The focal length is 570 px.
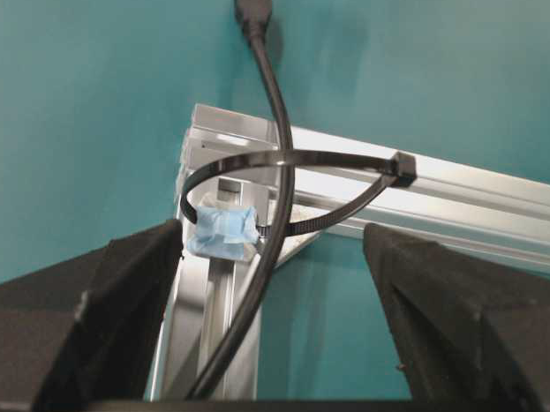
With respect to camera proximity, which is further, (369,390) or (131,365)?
(369,390)

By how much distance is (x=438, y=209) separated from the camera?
8.67 inches

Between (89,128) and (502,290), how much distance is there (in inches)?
6.82

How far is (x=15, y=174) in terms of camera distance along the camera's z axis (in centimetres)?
20.2

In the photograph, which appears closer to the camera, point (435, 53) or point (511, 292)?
point (511, 292)

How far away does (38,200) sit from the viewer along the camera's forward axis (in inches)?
7.92

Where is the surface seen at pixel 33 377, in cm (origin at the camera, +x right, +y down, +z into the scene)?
(-2.8, 2.0, 6.6)

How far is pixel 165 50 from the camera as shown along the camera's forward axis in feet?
0.809

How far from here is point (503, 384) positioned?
77mm

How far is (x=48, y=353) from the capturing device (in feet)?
0.230

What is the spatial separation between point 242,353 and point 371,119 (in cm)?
13.9

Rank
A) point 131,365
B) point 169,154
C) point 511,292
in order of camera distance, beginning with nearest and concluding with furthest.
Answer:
1. point 511,292
2. point 131,365
3. point 169,154

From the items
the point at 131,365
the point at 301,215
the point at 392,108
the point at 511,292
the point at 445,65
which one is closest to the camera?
the point at 511,292

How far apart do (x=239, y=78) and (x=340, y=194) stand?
79 mm

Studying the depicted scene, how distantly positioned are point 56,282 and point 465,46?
28.0 centimetres

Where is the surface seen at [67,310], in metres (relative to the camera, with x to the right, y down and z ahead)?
(-0.029, 0.014, 0.079)

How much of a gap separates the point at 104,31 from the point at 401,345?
0.181 meters

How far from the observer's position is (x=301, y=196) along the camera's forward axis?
0.204 meters

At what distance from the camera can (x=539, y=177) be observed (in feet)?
0.948

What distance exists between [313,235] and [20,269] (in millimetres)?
101

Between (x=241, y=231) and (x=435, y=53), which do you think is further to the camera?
(x=435, y=53)

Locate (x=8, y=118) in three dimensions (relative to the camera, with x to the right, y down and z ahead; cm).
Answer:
(-9.8, -3.2, 21.0)

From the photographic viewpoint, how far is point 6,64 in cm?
21.9
